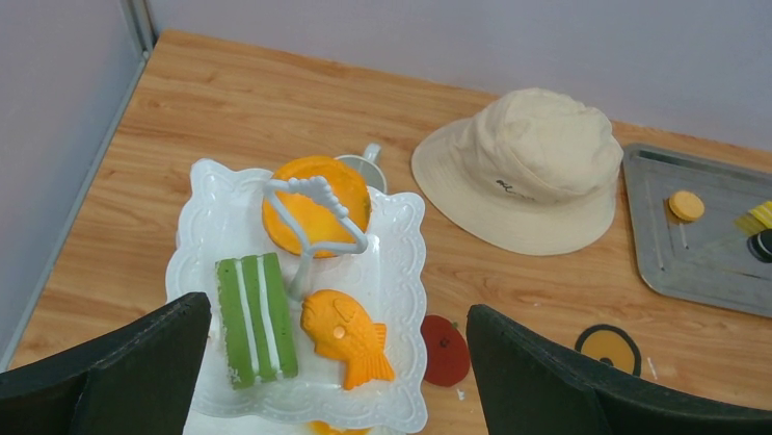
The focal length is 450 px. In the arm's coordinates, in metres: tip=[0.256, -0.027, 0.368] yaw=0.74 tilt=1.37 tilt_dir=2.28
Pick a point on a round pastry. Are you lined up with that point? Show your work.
Round pastry: pixel (317, 221)
Going straight down, the gripper lands at: (314, 379)
Gap right in the picture ≈ -0.004 m
Gap up in the picture ≈ 0.076 m
Picture right, in the arm's axes = (cos(yaw), sin(yaw)) = (cos(0.74), sin(0.74)) = (0.738, 0.674)
Picture up, in the arm's axes = (-sin(yaw), cos(yaw)) = (-0.674, 0.738)
Move = gap right × picture right + gap up × picture up = -0.004 × (0.738, 0.674) + 0.076 × (-0.674, 0.738) = (-0.054, 0.053) m
Goal = tip + move = (0.256, -0.027) + (-0.054, 0.053) = (0.202, 0.026) m
Distance to move = √((-0.054)² + 0.053²) = 0.076 m
Lined up (within 0.02 m)? 0.076 ≥ 0.02, so no
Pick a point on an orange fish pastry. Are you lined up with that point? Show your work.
Orange fish pastry: pixel (348, 337)
Going straight down, the gripper lands at: (314, 379)
Gap right in the picture ≈ 0.017 m
Gap up in the picture ≈ 0.020 m
Picture right, in the arm's axes = (cos(yaw), sin(yaw)) = (cos(0.74), sin(0.74)) = (0.738, 0.674)
Picture up, in the arm's axes = (-sin(yaw), cos(yaw)) = (-0.674, 0.738)
Move = gap right × picture right + gap up × picture up = 0.017 × (0.738, 0.674) + 0.020 × (-0.674, 0.738) = (-0.001, 0.026) m
Goal = tip + move = (0.256, -0.027) + (-0.001, 0.026) = (0.255, -0.001) m
Distance to move = √((-0.001)² + 0.026²) = 0.026 m
Lined up (within 0.02 m)? 0.026 ≥ 0.02, so no
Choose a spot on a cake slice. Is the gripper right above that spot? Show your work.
Cake slice: pixel (256, 320)
Going straight down, the gripper lands at: (314, 379)
Gap right in the picture ≈ -0.031 m
Gap up in the picture ≈ 0.022 m
Picture right, in the arm's axes = (cos(yaw), sin(yaw)) = (cos(0.74), sin(0.74)) = (0.738, 0.674)
Picture up, in the arm's axes = (-sin(yaw), cos(yaw)) = (-0.674, 0.738)
Move = gap right × picture right + gap up × picture up = -0.031 × (0.738, 0.674) + 0.022 × (-0.674, 0.738) = (-0.038, -0.005) m
Goal = tip + move = (0.256, -0.027) + (-0.038, -0.005) = (0.218, -0.032) m
Distance to move = √((-0.038)² + (-0.005)²) = 0.038 m
Lined up (within 0.02 m)? 0.038 ≥ 0.02, so no
